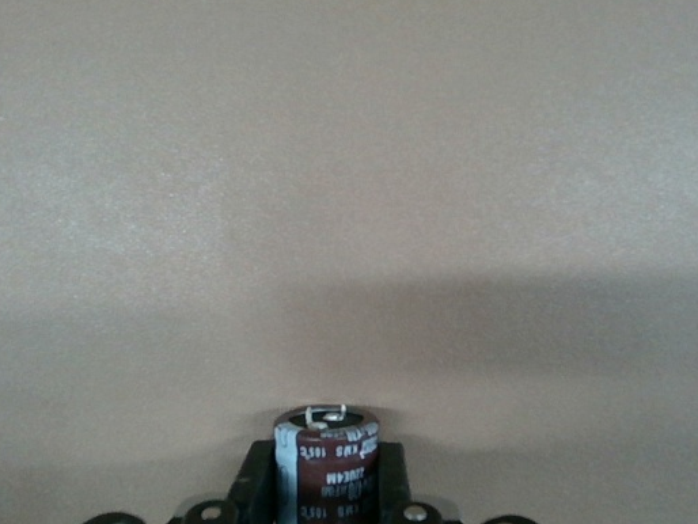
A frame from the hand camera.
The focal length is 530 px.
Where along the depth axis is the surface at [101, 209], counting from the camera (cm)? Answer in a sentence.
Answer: The surface at [101, 209] lies at roughly 16.5 centimetres from the camera.
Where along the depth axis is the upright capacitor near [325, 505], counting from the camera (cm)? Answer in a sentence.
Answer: The upright capacitor near [325, 505] lies at roughly 13.4 centimetres from the camera.
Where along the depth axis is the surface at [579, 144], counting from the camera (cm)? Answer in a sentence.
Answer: The surface at [579, 144] lies at roughly 16.4 centimetres from the camera.
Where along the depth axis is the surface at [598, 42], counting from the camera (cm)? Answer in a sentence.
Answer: The surface at [598, 42] lies at roughly 16.4 centimetres from the camera.
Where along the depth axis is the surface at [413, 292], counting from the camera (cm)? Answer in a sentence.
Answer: The surface at [413, 292] lies at roughly 16.4 centimetres from the camera.
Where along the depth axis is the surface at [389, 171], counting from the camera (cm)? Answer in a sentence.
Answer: The surface at [389, 171] lies at roughly 16.4 centimetres from the camera.
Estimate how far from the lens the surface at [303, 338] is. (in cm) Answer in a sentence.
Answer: The depth at the surface at [303, 338] is 16.4 centimetres.
